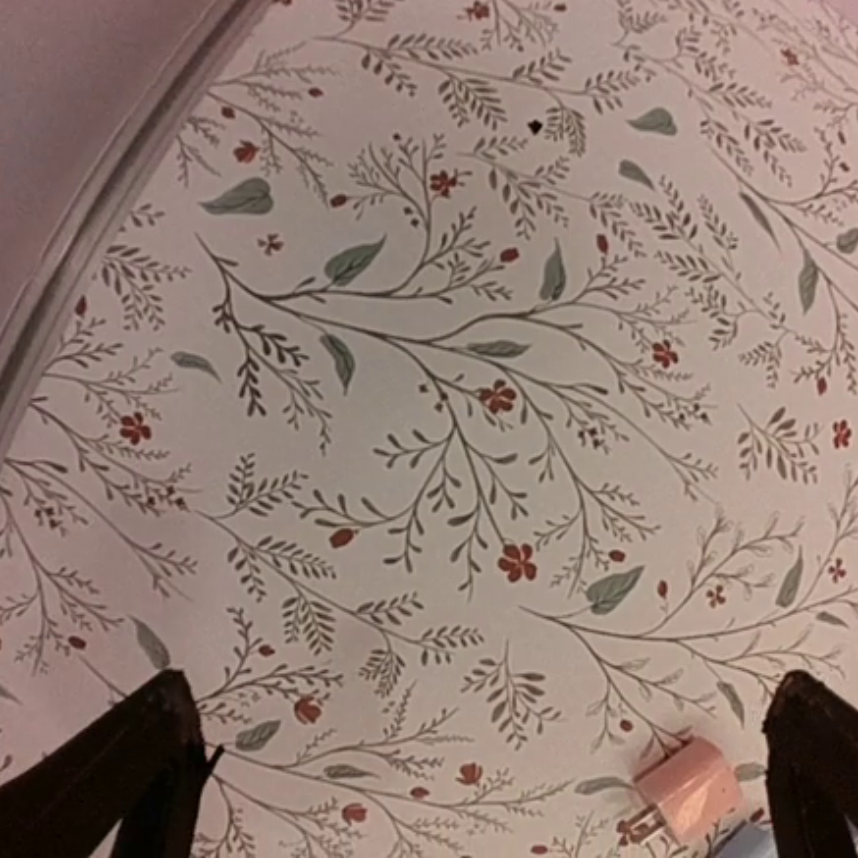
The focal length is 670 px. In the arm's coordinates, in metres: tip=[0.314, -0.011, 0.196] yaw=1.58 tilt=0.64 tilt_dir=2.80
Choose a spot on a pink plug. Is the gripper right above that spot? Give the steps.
Pink plug: at (690, 790)
Where the gripper would land: (373, 569)
Error right in the image: about 0.145 m
Error up in the image: about -0.116 m
Image right, in the arm's axes = (cos(yaw), sin(yaw)) = (cos(1.58), sin(1.58)) = (-0.009, 1.000)
Image up, in the arm's axes = (-sin(yaw), cos(yaw)) = (-1.000, -0.009)
Move = error right * image right + error up * image up = 0.145 * (-0.009, 1.000) + (-0.116) * (-1.000, -0.009) = (0.115, 0.146) m
New position = tip + move = (0.314, -0.011) + (0.115, 0.146) = (0.429, 0.135) m
Length of the move = sqrt(0.115^2 + 0.146^2) = 0.186 m
Lined up (within 0.02 m)? 0.186 >= 0.02, so no
